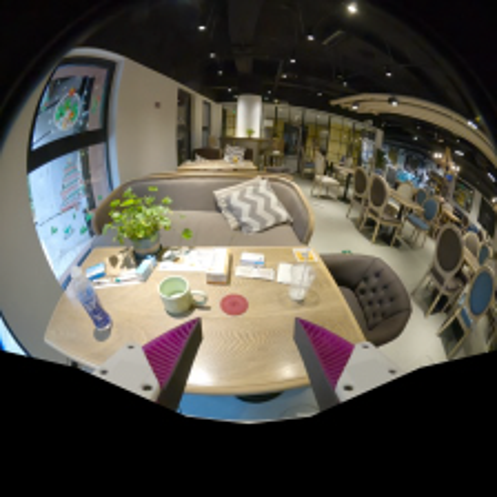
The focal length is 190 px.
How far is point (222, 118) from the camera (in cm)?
540.8
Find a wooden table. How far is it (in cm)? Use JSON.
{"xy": [222, 345], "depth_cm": 48.8}
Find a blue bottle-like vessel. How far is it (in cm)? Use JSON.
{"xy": [96, 313], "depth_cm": 41.4}
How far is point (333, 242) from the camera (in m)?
2.391
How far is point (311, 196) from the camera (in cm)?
399.2
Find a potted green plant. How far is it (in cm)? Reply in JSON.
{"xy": [138, 218], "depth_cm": 66.1}
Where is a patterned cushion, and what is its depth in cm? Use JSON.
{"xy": [251, 205], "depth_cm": 147.2}
